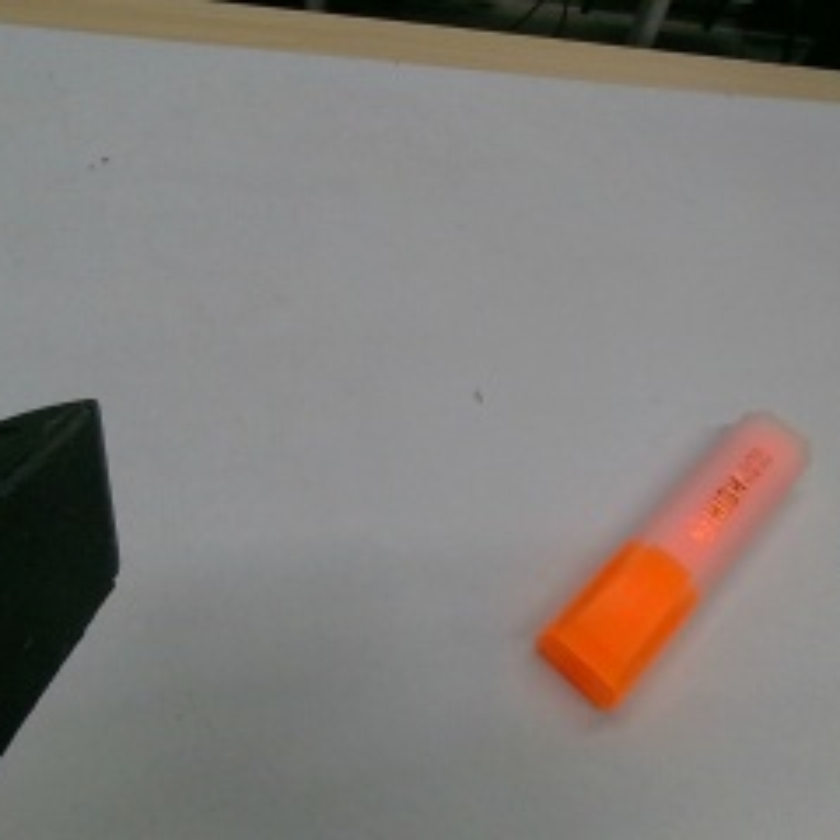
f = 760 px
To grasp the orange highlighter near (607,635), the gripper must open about 2.3 cm.
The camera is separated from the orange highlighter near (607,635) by 18.7 cm.
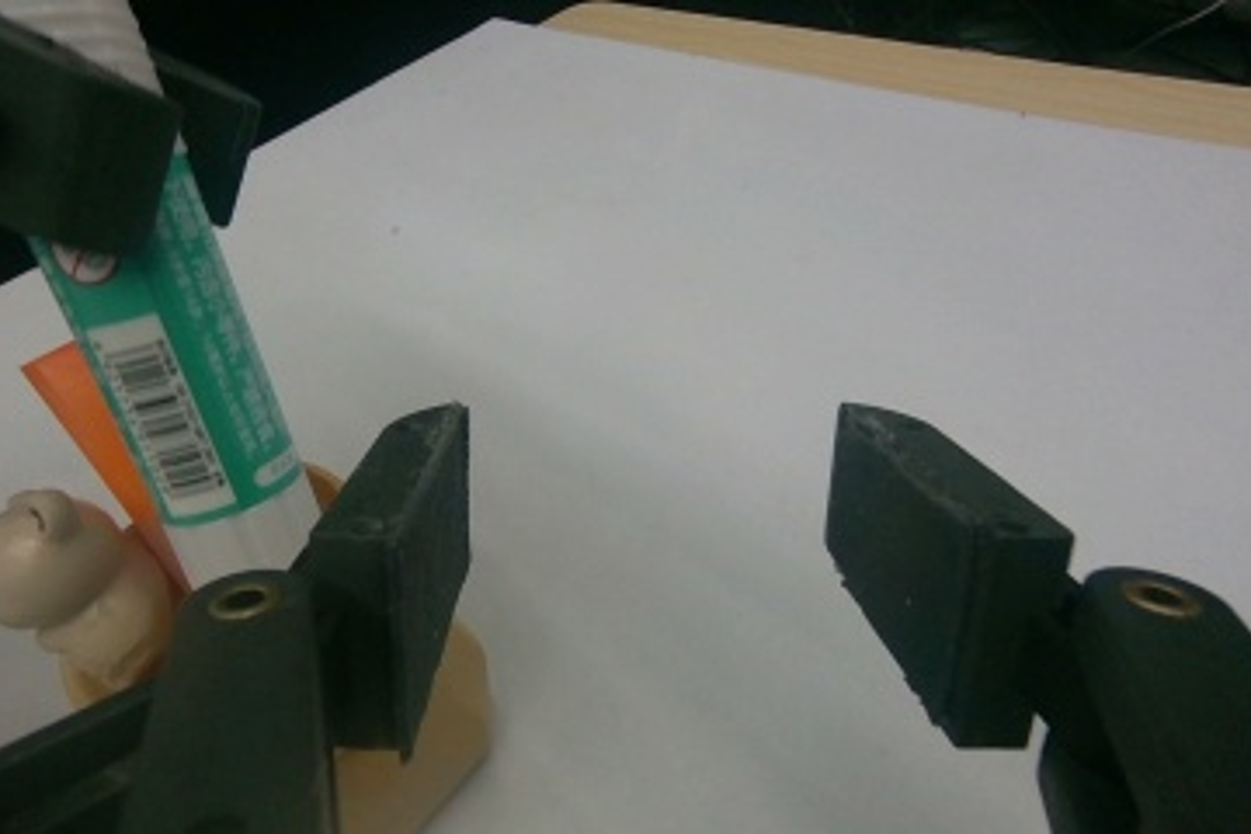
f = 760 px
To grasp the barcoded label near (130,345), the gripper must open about 1.1 cm.
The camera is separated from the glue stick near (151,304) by 11.0 cm.
